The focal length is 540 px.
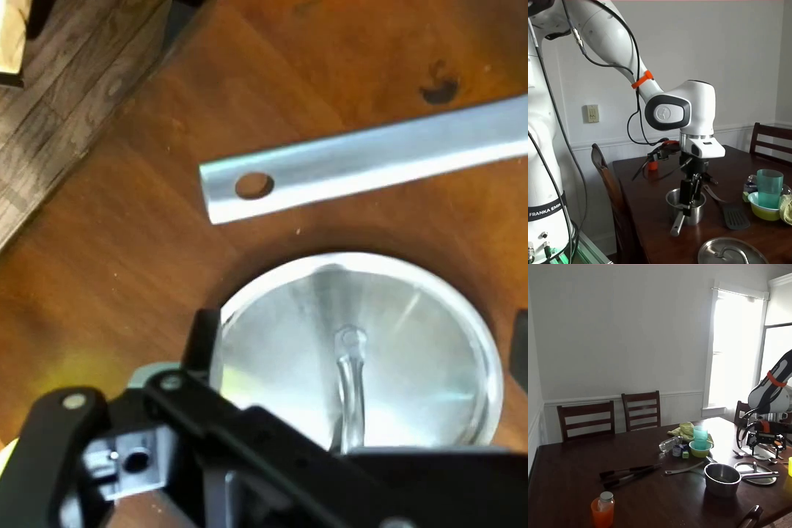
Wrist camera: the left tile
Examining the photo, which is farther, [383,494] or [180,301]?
[180,301]

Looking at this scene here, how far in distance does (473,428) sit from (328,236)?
6.17 inches

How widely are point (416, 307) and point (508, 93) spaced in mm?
127

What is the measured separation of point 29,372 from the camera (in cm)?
34.8

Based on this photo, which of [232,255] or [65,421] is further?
[232,255]

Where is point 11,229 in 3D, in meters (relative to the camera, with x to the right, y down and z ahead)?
(-0.551, -0.076, 1.179)

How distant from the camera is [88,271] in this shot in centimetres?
32.5

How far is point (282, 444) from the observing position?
0.290 ft

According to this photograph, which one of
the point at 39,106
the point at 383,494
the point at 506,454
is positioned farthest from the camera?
the point at 39,106

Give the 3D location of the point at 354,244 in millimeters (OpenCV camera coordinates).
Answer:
(53, -11, 312)

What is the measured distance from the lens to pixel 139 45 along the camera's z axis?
105.0 cm

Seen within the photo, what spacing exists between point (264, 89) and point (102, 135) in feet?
0.31

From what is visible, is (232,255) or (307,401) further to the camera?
(307,401)

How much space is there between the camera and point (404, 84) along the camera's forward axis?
0.28 metres

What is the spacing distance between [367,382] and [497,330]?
0.277 ft

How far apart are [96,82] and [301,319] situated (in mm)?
917

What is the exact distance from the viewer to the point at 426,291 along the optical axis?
1.038 feet

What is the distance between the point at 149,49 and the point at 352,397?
0.92 meters

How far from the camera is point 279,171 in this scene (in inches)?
7.77

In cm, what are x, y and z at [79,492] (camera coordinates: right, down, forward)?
(-3.1, 3.8, 9.0)

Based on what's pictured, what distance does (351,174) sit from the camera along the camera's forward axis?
0.20 m

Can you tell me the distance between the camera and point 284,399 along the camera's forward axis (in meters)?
0.34

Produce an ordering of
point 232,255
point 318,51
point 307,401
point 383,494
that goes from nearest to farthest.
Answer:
point 383,494
point 318,51
point 232,255
point 307,401
